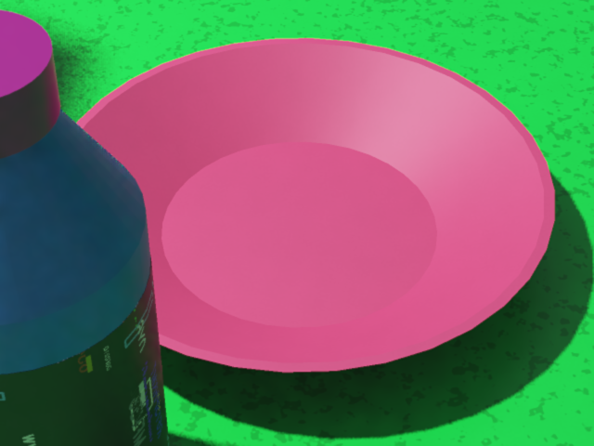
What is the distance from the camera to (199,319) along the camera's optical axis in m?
0.367

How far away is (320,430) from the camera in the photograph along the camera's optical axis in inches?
13.81

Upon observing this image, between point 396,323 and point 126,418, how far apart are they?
0.330 feet

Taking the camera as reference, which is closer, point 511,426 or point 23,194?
point 23,194

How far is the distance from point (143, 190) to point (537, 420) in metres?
0.136

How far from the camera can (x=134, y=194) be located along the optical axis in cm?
27.4

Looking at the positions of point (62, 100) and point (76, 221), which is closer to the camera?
point (76, 221)

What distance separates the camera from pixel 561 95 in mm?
458

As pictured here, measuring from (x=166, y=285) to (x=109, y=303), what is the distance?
11.7 centimetres

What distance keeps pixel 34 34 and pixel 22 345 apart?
0.058 metres

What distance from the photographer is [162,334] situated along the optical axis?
1.139ft

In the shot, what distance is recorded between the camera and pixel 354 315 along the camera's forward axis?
37.6 centimetres

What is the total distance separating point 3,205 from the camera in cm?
24.8

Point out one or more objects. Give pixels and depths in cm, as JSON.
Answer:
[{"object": "plate", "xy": [325, 201], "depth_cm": 41.1}]

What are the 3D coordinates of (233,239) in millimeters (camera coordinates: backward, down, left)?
(-399, 5, 19)

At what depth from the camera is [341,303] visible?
379mm

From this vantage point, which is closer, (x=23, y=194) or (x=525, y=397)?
(x=23, y=194)

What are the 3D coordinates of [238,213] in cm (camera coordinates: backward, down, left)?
(-40.7, -0.3, 1.8)
